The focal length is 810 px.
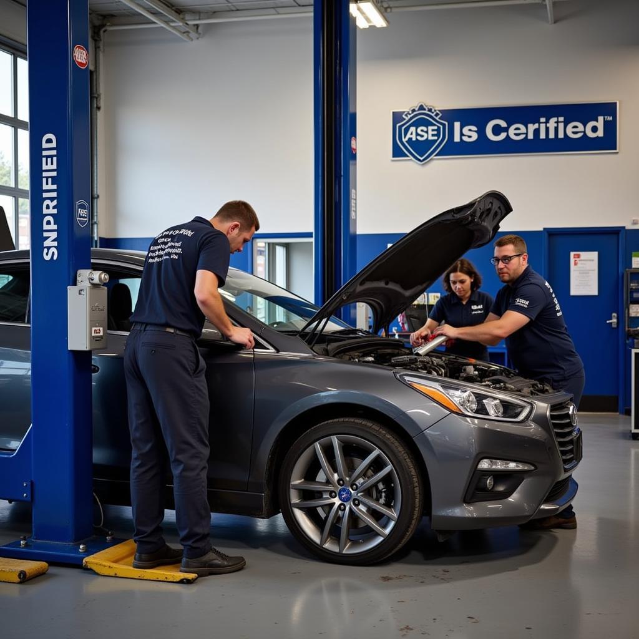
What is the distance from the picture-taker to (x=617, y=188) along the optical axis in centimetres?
1034

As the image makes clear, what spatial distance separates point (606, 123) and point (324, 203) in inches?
211

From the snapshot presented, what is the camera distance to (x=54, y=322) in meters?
3.71

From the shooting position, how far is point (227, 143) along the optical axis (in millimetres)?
11836

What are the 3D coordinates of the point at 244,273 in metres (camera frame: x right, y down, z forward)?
(-0.44, -0.27, 4.72)

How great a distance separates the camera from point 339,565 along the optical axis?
3.63 meters

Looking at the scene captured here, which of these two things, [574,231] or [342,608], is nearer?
[342,608]

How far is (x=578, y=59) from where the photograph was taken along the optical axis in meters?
10.5

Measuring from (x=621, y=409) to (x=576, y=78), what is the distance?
4.28 m

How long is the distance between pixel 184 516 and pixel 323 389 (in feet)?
2.65

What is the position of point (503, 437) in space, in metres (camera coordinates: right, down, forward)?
(0.78, 0.50, 3.44)

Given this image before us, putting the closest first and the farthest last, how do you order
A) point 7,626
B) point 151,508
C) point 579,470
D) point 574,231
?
point 7,626, point 151,508, point 579,470, point 574,231

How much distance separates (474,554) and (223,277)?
5.77 feet

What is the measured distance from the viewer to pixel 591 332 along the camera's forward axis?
10383 mm

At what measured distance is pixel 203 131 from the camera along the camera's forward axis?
11.9m

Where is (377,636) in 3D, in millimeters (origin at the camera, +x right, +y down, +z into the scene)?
(201, 1106, 2830)

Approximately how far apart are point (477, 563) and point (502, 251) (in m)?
1.73

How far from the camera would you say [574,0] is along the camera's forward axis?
1045cm

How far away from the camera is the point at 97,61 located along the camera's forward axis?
40.3ft

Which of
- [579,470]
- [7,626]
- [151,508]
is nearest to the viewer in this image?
[7,626]

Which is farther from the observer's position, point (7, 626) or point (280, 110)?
point (280, 110)

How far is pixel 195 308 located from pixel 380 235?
25.6ft

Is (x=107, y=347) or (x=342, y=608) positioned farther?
(x=107, y=347)
